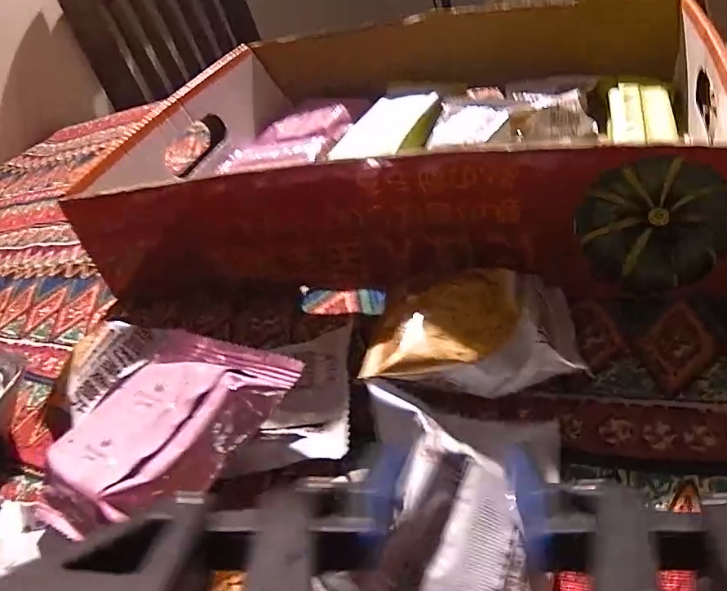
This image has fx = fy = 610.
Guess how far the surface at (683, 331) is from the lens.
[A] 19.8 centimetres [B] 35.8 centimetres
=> A
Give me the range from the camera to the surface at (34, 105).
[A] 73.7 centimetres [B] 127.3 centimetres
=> A
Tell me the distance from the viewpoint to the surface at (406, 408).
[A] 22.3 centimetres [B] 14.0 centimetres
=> B
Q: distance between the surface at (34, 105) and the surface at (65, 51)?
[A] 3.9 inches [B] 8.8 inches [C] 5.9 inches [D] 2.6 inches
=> A
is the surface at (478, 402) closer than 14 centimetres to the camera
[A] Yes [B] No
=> B
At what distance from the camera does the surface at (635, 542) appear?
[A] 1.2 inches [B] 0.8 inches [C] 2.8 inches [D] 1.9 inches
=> C
